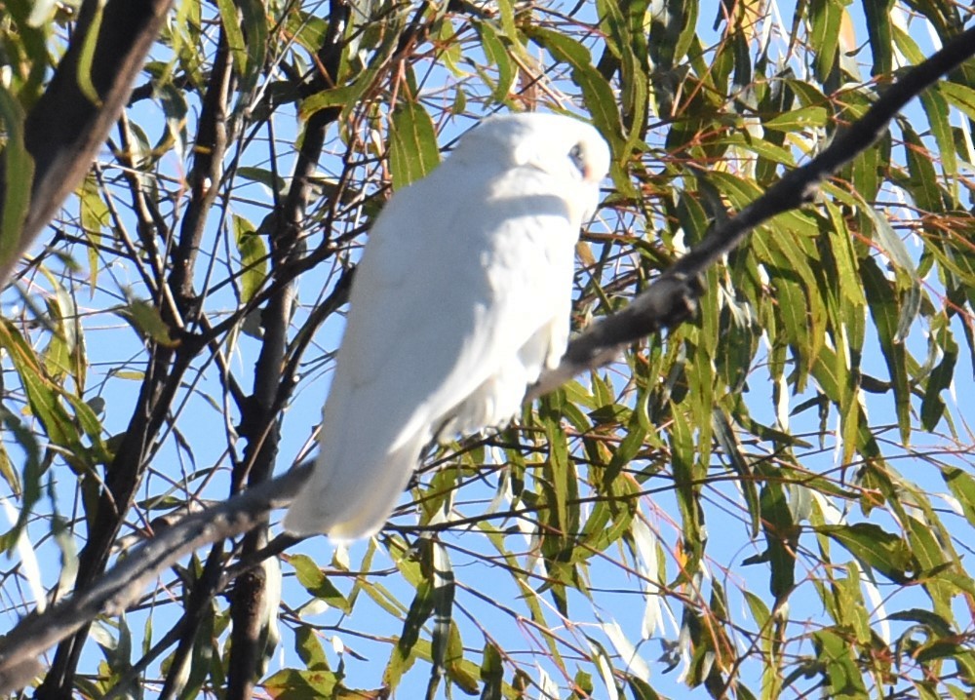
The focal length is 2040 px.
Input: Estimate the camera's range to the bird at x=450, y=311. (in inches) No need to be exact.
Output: 53 in.
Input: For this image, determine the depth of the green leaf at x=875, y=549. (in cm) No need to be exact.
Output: 159 cm.
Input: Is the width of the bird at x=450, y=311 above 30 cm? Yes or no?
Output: No.
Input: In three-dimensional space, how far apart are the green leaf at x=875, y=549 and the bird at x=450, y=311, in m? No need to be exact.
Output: 0.44 m.
